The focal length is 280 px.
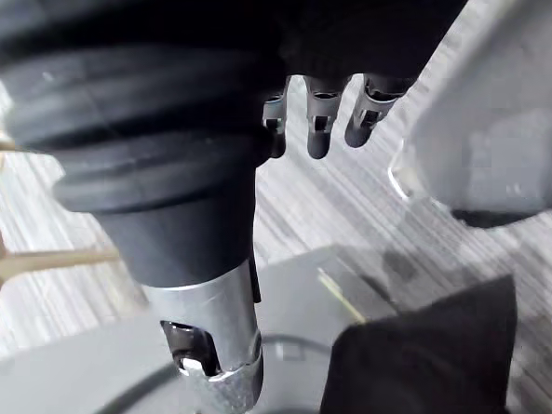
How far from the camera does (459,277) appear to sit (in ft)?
1.47

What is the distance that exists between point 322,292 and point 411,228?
0.673 feet

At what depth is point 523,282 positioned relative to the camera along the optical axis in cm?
40.8

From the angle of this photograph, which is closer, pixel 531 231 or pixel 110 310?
pixel 531 231

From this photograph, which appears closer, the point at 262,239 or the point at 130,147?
the point at 130,147

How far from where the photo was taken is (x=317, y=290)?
1.289ft

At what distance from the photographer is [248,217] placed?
61 mm

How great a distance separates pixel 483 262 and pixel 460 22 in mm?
385

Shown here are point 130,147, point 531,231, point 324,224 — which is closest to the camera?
point 130,147

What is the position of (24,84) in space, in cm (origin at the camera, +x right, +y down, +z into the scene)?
(-3.6, -1.8, 4.1)

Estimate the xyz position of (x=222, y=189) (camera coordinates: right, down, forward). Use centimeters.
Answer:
(-1.0, -0.3, 5.2)

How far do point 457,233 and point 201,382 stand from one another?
49.6 centimetres

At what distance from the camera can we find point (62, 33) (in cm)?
3.7

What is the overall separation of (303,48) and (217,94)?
0.117 feet

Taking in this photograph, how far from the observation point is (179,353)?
58mm

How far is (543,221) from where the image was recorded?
39.6 cm

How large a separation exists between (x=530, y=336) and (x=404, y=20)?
0.53 meters

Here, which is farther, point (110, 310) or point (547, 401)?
point (110, 310)

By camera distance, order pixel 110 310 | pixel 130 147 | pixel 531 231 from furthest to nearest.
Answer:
pixel 110 310, pixel 531 231, pixel 130 147

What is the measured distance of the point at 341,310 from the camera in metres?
0.39

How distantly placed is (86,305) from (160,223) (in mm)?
1244

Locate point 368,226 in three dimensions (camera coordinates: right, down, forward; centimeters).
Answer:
(17.0, 3.6, 51.8)

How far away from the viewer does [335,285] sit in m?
0.44
